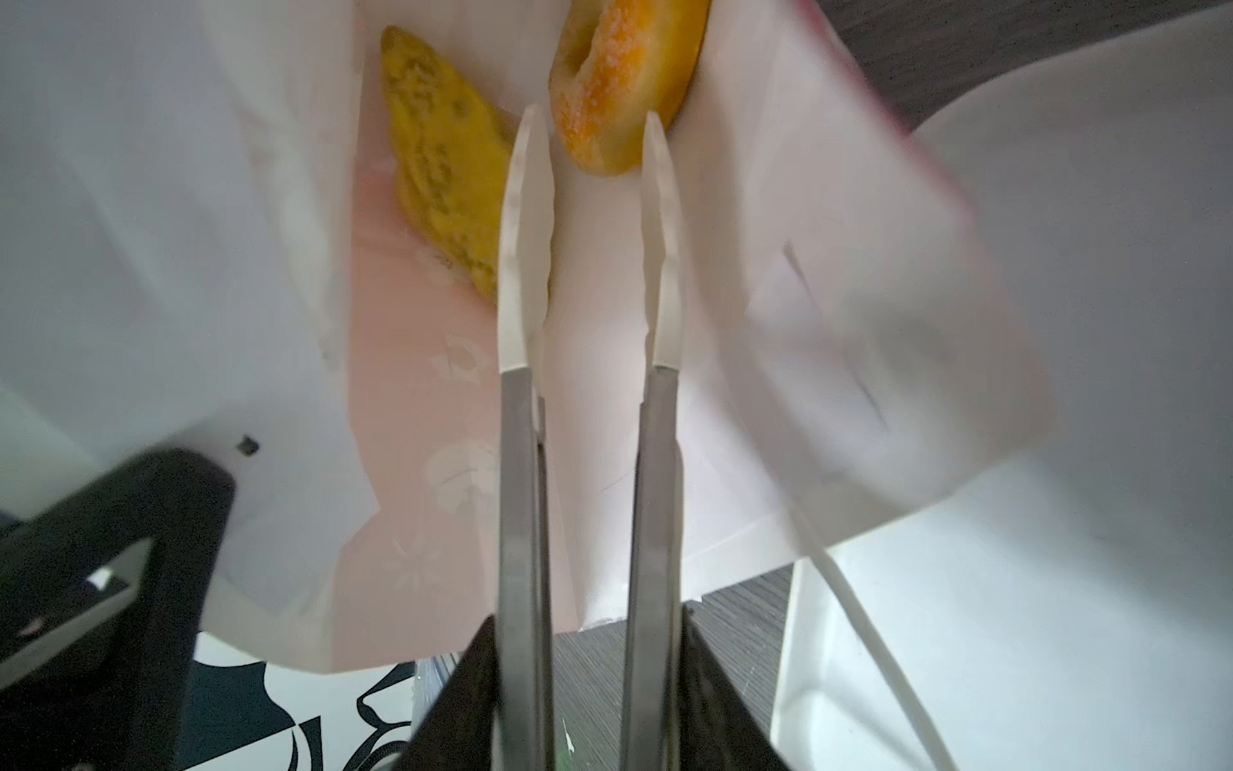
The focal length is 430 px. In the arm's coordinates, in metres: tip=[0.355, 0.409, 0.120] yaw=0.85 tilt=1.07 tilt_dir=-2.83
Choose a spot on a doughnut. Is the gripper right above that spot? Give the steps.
Doughnut: pixel (624, 81)
Where the gripper would land: (802, 555)
Offset right in the image: about -0.025 m
Offset up in the image: about 0.139 m
Image right, in the arm's axes = (cos(yaw), sin(yaw)) = (cos(0.85), sin(0.85)) = (0.660, 0.751)
Image up, in the arm's axes = (-sin(yaw), cos(yaw)) = (-0.751, 0.660)
Move = offset right * image right + offset up * image up = -0.025 * (0.660, 0.751) + 0.139 * (-0.751, 0.660) = (-0.121, 0.073) m
Goal = tip + move = (0.355, 0.409) + (-0.121, 0.073) = (0.234, 0.482) m
Distance to move = sqrt((-0.121)^2 + 0.073^2) = 0.141 m
Lined up (within 0.02 m)? 0.141 >= 0.02, so no
